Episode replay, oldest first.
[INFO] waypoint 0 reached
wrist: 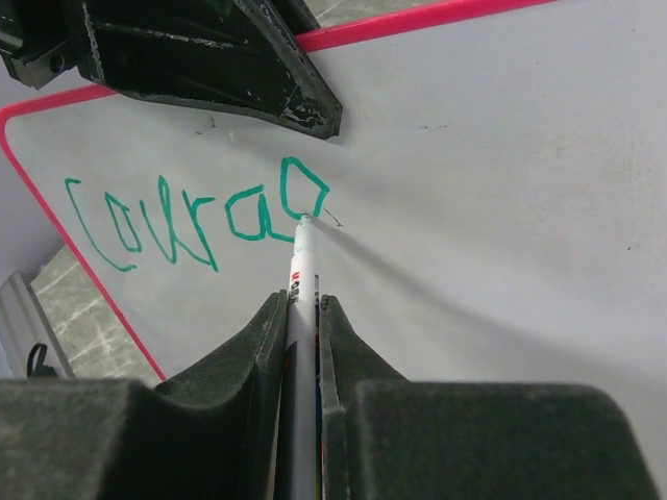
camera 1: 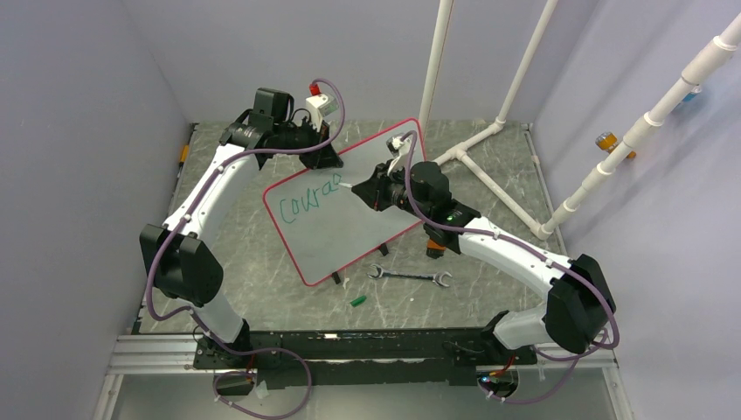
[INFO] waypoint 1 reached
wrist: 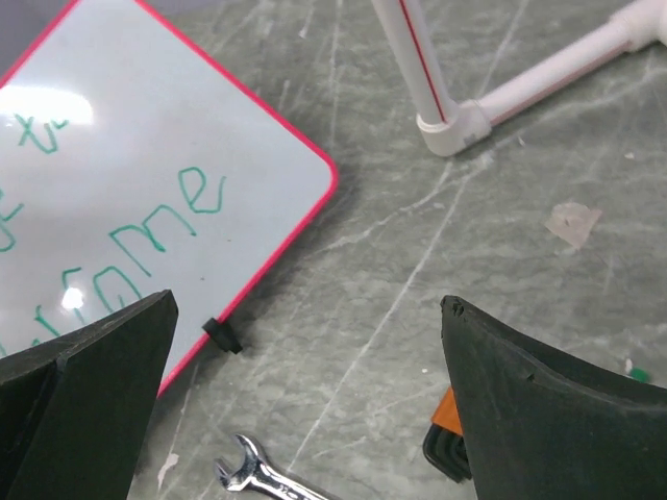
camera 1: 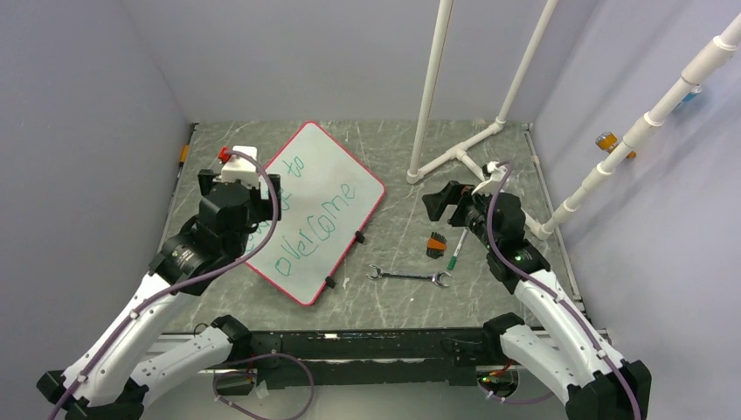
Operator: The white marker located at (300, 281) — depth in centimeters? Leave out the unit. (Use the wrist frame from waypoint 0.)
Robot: 14.7
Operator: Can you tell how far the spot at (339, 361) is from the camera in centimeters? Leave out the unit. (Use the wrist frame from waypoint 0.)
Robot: 9.0
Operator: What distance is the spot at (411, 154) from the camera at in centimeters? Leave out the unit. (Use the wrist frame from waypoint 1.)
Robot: 41.4
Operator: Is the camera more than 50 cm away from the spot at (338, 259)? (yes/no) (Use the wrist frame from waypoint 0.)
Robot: no
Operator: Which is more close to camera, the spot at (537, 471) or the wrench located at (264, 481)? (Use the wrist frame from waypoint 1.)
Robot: spot at (537, 471)
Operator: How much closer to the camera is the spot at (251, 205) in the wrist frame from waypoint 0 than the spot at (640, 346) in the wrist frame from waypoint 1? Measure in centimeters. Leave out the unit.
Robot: 9.5
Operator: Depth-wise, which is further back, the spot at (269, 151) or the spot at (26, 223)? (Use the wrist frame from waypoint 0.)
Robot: spot at (26, 223)
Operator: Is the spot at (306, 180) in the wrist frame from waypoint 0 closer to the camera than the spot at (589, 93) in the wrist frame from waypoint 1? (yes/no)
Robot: yes
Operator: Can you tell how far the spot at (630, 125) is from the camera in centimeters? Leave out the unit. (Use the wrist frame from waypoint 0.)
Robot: 12.4
